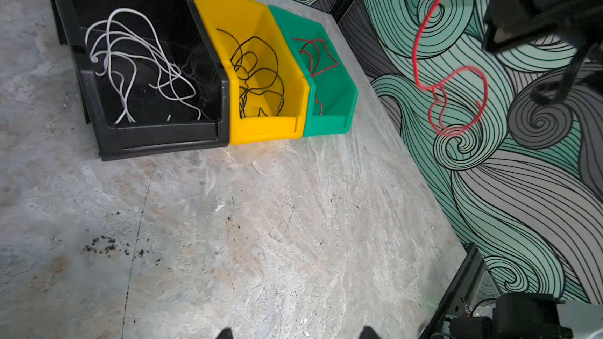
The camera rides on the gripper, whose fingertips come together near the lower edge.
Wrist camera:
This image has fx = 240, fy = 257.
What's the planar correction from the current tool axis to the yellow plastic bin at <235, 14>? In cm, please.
Left: 8.0cm, up: 15.8cm.
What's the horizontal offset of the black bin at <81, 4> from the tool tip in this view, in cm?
Left: 21.8cm.
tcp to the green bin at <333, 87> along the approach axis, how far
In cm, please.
40.4cm.
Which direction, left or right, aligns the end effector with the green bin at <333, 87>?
Right.
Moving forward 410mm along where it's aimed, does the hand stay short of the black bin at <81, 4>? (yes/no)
No.
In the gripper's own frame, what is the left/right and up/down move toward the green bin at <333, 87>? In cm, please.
Right: 7.1cm, up: 7.0cm.
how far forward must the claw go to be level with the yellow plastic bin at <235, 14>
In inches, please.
13.3in.
